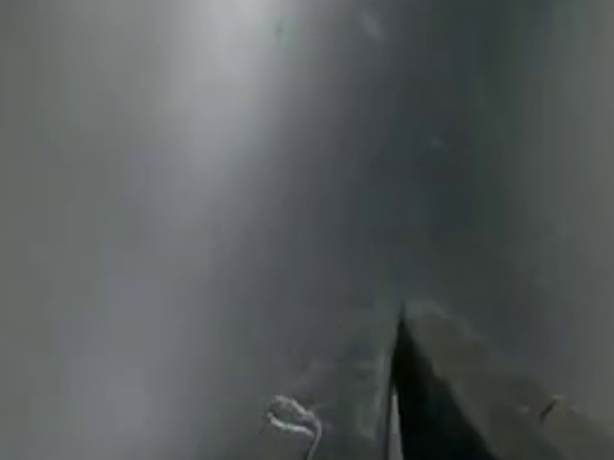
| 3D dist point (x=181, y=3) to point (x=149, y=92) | 1 inch |
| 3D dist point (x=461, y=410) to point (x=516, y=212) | 3 inches |
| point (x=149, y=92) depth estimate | 6 inches |
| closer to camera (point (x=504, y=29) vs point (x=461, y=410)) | point (x=461, y=410) |
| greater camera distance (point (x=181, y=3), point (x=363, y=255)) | point (x=181, y=3) |
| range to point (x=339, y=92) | 6 inches |
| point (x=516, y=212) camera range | 6 inches |
